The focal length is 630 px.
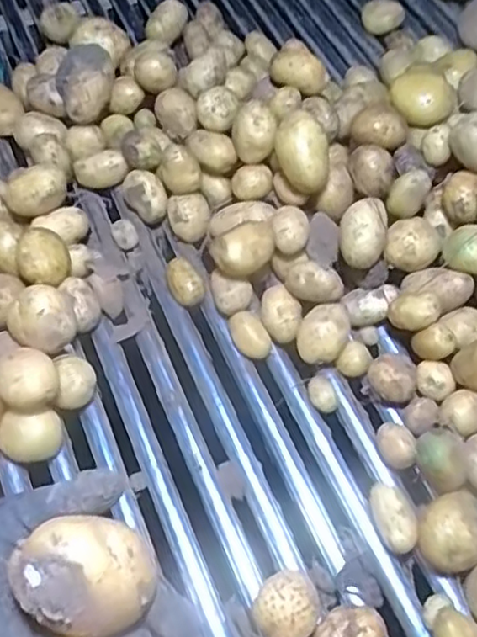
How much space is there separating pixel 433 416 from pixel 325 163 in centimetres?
21.3

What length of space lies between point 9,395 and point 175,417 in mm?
122

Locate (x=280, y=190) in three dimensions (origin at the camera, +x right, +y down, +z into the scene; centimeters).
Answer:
(3.6, -10.9, 53.6)

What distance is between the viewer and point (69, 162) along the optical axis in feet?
1.89

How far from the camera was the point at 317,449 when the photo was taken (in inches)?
18.93

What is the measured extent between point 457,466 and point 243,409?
6.45 inches

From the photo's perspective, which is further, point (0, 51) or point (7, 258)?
point (0, 51)

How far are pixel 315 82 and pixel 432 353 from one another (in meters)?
0.25

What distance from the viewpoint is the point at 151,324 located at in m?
0.52

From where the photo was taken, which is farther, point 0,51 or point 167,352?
point 0,51

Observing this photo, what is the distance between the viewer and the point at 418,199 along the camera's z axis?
0.49 metres

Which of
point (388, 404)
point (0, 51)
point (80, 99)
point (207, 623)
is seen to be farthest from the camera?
point (0, 51)

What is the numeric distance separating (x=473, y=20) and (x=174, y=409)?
1.775 ft

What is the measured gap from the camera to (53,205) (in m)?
0.53

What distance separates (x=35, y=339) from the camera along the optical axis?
45.9cm

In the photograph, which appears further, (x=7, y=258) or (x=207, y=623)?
(x=7, y=258)

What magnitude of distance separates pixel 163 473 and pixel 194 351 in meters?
0.10

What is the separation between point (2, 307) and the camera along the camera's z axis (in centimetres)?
48.7

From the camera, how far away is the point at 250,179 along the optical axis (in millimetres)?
536

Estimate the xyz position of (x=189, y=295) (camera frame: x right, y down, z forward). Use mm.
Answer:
(-40, -19, 520)

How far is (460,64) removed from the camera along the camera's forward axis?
0.59 m

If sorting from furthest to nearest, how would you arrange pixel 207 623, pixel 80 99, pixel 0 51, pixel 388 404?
pixel 0 51
pixel 80 99
pixel 388 404
pixel 207 623

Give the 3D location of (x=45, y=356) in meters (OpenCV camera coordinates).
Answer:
(-0.141, 0.028, 0.464)
